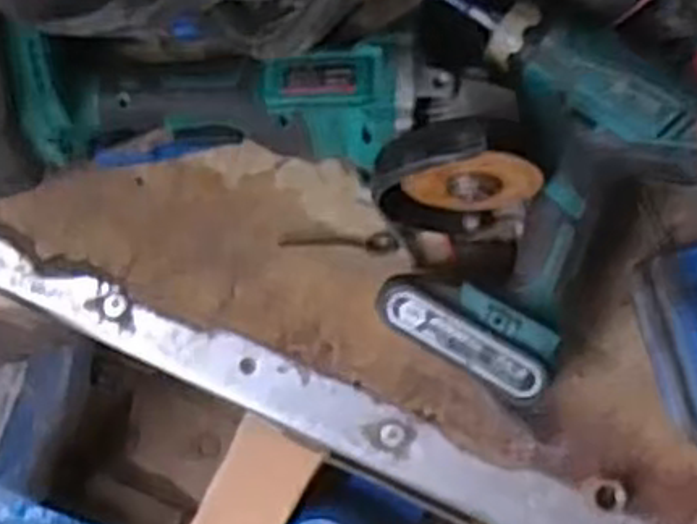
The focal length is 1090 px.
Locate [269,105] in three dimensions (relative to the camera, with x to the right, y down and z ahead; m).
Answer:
(-0.045, -0.089, 0.614)

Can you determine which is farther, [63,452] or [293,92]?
[63,452]

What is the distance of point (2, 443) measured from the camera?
0.777 m

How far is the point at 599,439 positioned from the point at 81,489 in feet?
1.678

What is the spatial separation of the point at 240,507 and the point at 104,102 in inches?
13.24

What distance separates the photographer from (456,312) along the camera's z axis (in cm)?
61.6

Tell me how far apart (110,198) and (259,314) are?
0.401 feet

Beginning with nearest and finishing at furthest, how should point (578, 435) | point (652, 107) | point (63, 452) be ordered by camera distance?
point (652, 107)
point (578, 435)
point (63, 452)

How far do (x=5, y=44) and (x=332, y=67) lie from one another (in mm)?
192

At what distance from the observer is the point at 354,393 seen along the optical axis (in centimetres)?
69.4

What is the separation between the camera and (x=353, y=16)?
0.647 metres

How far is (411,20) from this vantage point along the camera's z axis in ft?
2.078

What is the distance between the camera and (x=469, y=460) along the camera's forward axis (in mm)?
691

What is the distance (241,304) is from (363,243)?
0.284 feet

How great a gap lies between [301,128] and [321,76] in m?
0.032

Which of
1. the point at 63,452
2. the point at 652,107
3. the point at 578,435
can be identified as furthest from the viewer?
the point at 63,452

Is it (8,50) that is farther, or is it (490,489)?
(490,489)

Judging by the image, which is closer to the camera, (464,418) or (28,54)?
(28,54)

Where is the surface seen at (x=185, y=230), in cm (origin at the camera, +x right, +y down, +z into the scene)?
(-10.5, -2.0, 69.6)

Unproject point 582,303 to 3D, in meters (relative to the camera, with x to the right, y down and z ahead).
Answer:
(0.143, 0.025, 0.683)

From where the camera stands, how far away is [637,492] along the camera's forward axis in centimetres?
68.7

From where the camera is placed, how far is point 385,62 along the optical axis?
1.999 feet

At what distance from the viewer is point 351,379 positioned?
2.276ft
